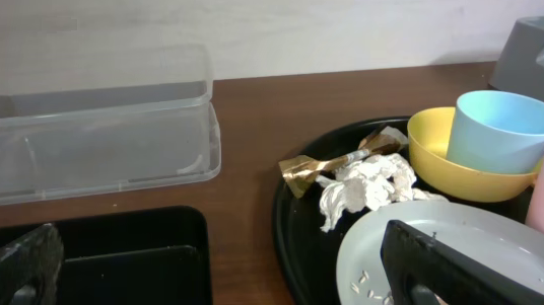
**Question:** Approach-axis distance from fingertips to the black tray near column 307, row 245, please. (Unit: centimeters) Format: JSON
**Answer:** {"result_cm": 14.0}

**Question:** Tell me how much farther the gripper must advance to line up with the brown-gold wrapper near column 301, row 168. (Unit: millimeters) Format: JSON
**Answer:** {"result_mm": 206}

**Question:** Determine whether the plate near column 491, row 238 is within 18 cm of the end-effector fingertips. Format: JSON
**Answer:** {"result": false}

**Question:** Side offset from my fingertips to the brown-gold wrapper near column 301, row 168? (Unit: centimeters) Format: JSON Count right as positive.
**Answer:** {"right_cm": 7.7}

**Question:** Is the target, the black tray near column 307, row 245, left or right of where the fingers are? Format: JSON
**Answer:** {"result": "right"}

